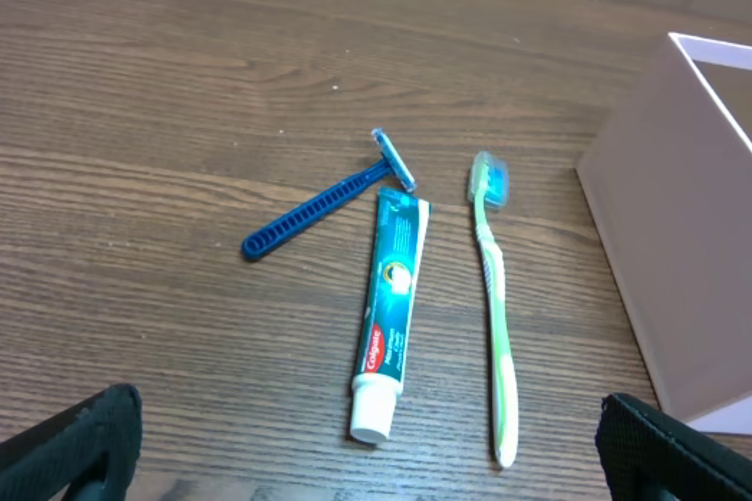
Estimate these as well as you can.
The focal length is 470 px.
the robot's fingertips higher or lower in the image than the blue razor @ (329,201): lower
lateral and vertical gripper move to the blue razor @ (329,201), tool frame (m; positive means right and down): [-0.026, 0.024]
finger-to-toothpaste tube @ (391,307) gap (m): 0.126
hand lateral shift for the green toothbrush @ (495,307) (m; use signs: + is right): 0.064
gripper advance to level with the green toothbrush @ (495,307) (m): 0.137
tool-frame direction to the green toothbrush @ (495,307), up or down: down
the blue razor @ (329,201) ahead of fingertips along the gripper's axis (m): 0.181
